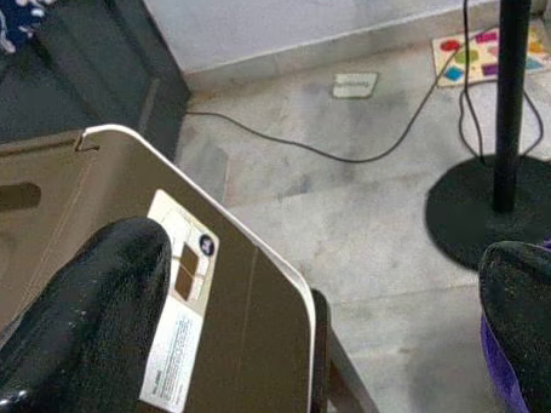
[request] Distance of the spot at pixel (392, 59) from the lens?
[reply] About 51.4 in.
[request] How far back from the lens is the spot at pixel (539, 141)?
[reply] It's roughly 39.3 in from the lens.
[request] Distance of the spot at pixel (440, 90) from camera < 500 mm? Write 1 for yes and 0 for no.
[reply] 0
